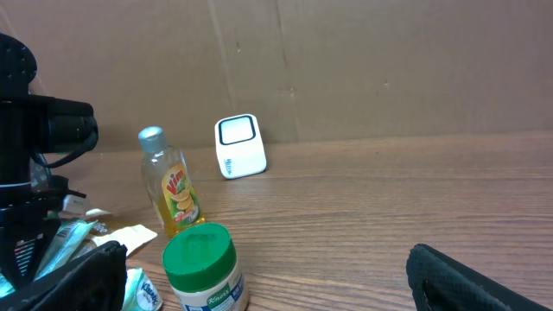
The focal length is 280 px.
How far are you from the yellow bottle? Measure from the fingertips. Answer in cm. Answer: Around 30.9 cm.
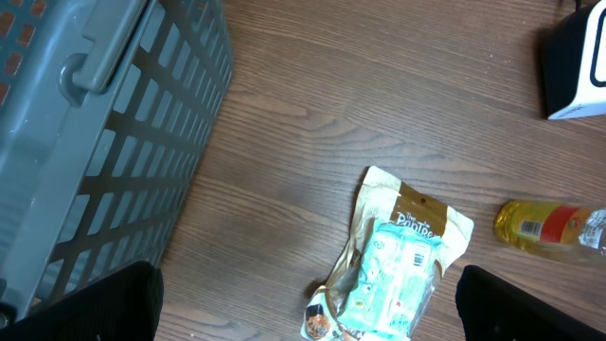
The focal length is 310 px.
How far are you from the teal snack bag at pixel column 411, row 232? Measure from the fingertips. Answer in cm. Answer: Around 28.5 cm.
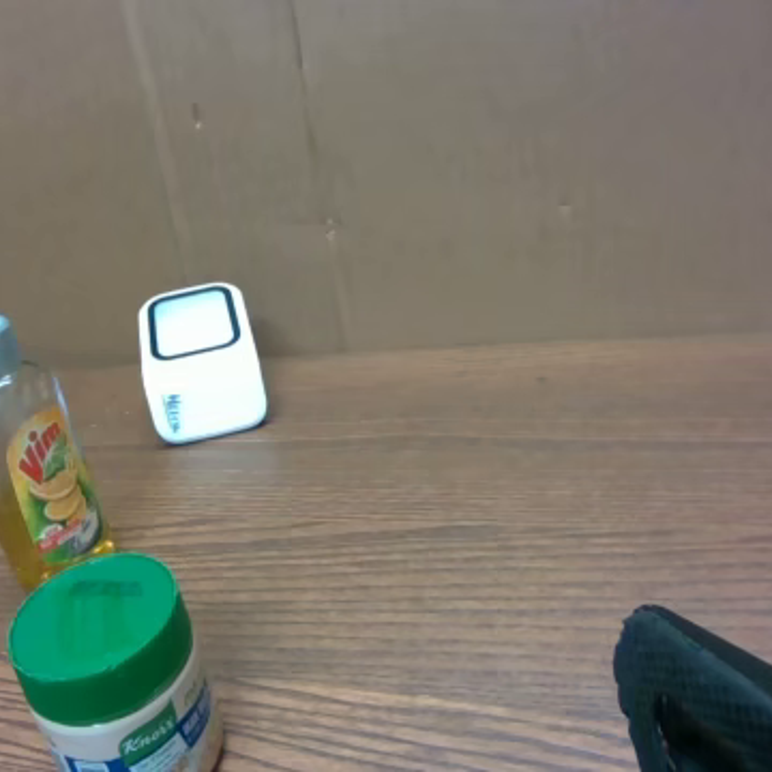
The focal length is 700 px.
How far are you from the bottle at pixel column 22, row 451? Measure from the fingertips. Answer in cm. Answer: Around 30.6 cm.
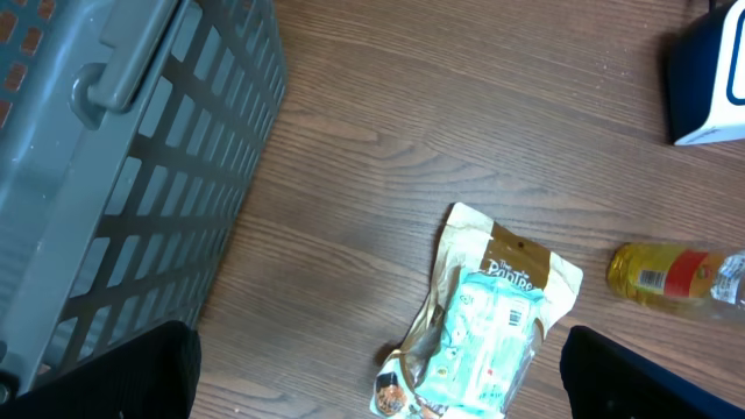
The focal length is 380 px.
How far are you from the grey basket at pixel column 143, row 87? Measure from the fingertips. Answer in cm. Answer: Around 12.4 cm.
